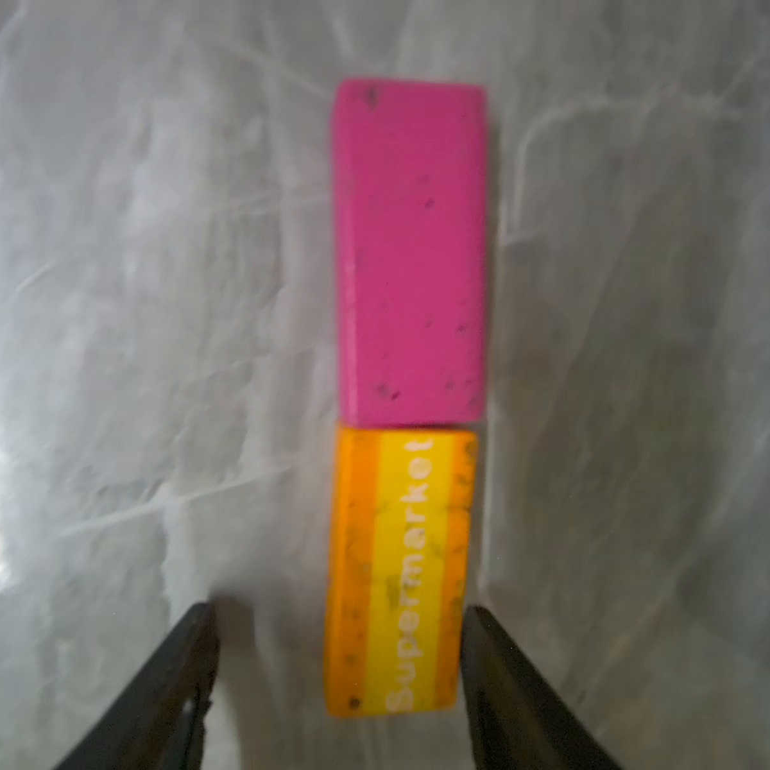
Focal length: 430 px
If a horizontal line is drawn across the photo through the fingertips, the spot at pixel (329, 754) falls below it.
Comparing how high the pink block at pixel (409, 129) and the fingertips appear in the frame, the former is higher.
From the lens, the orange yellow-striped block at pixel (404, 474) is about 3.5in away.
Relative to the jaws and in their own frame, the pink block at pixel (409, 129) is 0.5in to the right, 3.6in up and 1.2in forward.
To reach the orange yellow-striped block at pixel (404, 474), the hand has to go right.
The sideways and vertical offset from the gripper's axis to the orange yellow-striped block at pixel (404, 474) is 0.5in to the right and 1.3in up.
